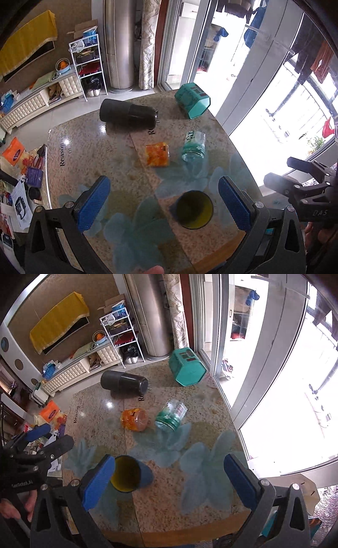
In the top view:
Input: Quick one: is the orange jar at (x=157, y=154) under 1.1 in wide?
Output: no
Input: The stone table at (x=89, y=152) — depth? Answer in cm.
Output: approx. 35.1 cm
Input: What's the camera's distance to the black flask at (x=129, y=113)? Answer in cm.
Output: approx. 36.0 cm
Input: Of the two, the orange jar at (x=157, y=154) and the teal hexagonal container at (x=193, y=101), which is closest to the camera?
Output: the orange jar
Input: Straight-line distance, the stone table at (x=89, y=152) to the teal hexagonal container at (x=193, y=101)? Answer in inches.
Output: approx. 14.5 in
